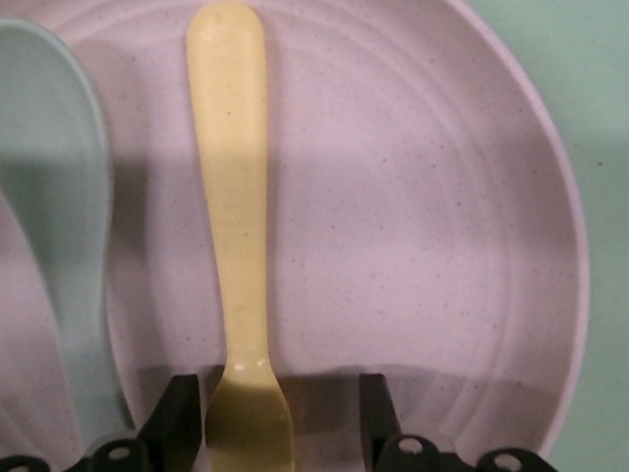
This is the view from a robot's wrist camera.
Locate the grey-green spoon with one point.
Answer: (x=41, y=205)
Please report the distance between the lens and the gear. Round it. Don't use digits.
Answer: No gear in this image.
